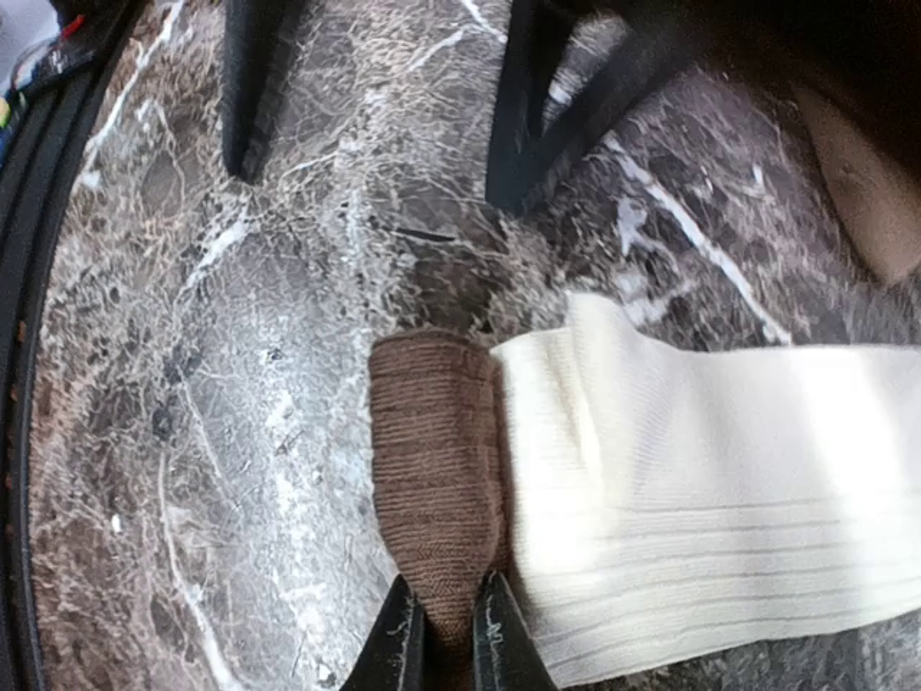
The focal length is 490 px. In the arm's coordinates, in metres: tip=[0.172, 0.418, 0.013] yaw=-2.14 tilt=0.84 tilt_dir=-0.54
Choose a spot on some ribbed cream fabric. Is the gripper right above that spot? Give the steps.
Ribbed cream fabric: pixel (711, 503)
Spot straight below the gripper: (450, 593)
Offset right in the picture ≈ 0.059 m
Offset up in the picture ≈ 0.017 m
Picture right, in the arm's axes = (cos(yaw), sin(yaw)) = (cos(-2.14), sin(-2.14)) = (-0.539, -0.842)
Picture up, in the arm's axes = (-sin(yaw), cos(yaw)) = (0.842, -0.539)
Move = offset right × picture right + offset up × picture up = 0.059 × (-0.539, -0.842) + 0.017 × (0.842, -0.539) = (-0.017, -0.059) m
Target = tip + move = (0.172, 0.418) + (-0.017, -0.059) = (0.155, 0.359) m
Length of the move = √((-0.017)² + (-0.059)²) = 0.061 m
Lined up (within 0.02 m)? 0.061 ≥ 0.02, so no
